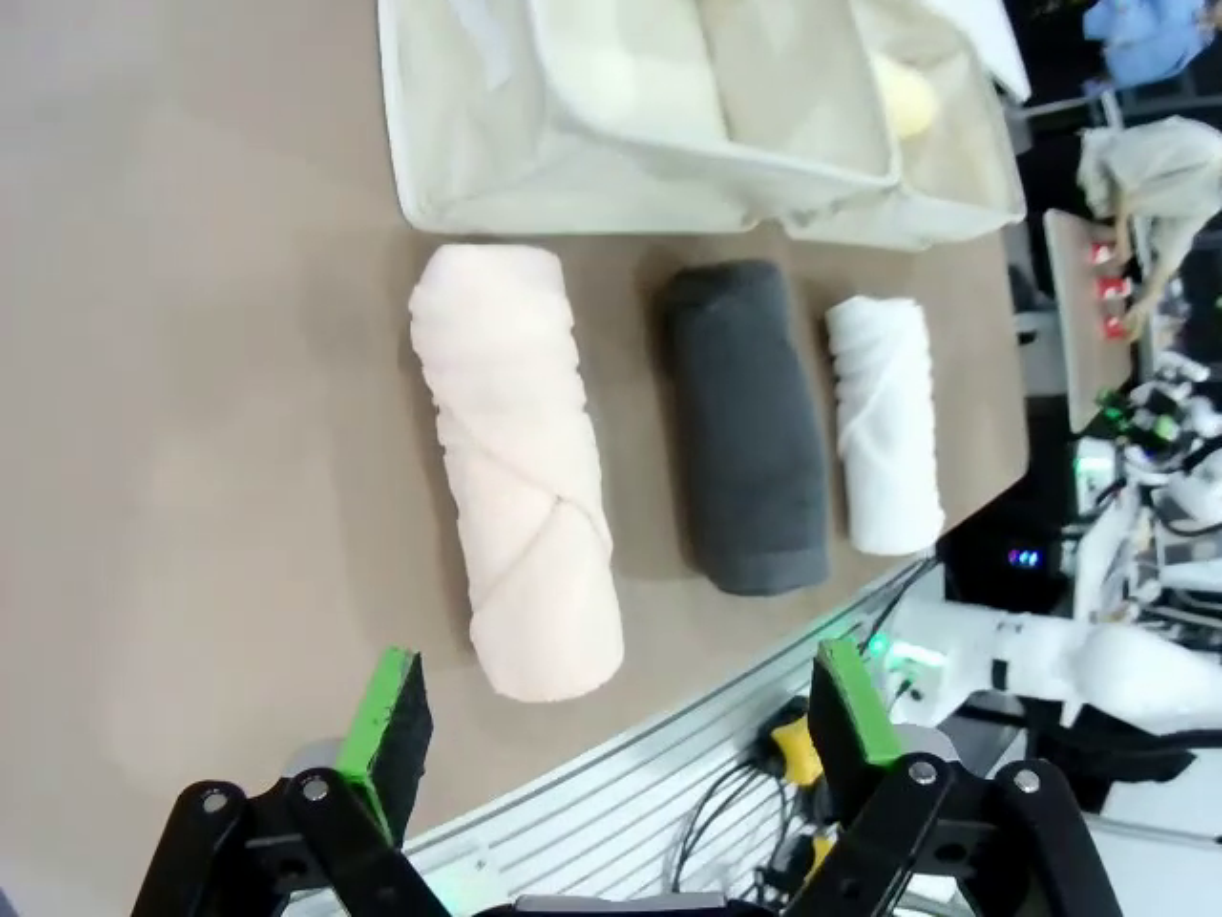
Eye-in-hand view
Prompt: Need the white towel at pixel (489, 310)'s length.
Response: My estimate is 212 mm.

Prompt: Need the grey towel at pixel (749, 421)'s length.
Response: My estimate is 197 mm.

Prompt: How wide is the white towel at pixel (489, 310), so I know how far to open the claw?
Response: It measures about 69 mm.

